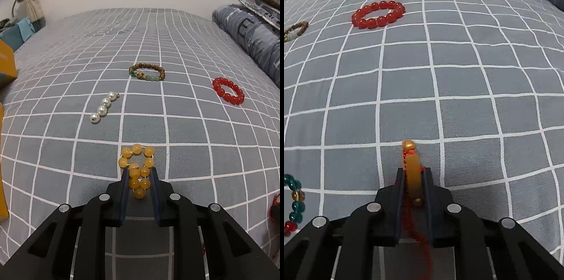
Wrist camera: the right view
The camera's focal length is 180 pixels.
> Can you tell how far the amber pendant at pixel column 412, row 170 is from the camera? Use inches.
It's roughly 4.2 inches from the lens.
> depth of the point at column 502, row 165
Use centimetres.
It's about 12.6 centimetres away.
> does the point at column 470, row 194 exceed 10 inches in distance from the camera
No.
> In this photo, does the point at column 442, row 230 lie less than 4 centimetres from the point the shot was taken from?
No.
